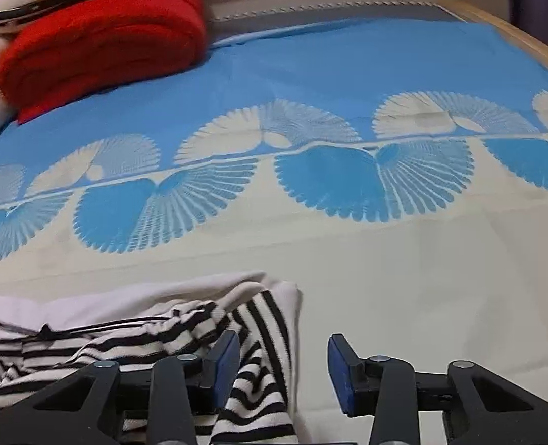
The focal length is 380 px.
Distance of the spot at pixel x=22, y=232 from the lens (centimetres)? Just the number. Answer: 48.8
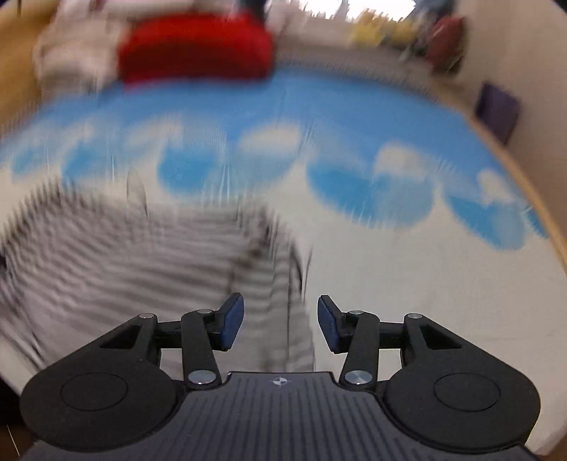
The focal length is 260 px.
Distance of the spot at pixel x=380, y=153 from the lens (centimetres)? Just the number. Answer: 57.5
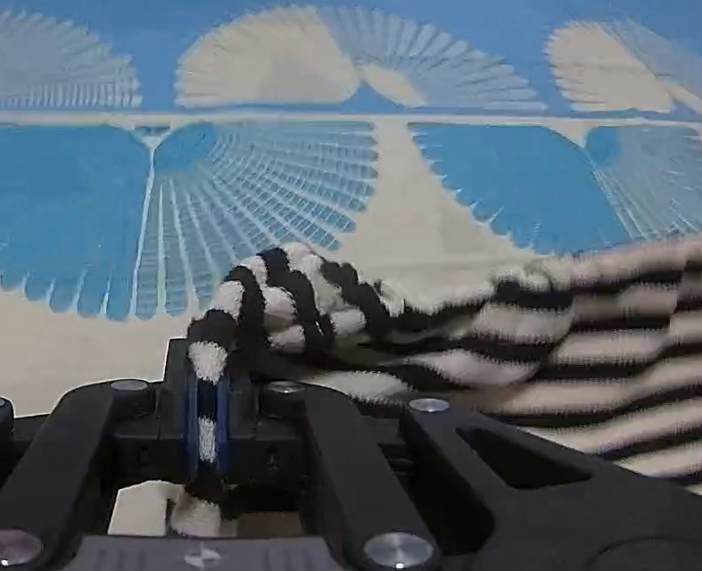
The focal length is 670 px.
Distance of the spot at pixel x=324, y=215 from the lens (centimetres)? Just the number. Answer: 36.2
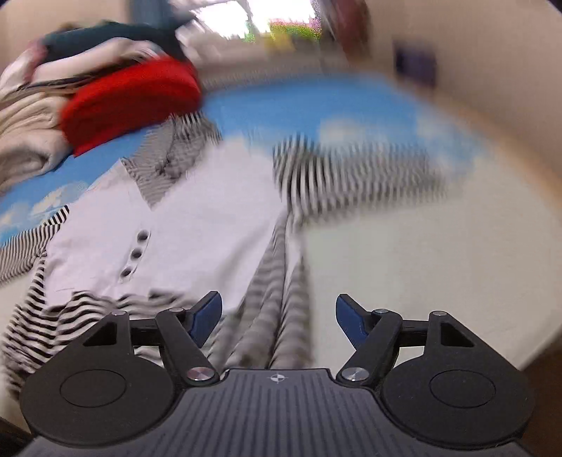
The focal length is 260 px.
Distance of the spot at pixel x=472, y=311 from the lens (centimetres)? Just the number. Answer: 23.8
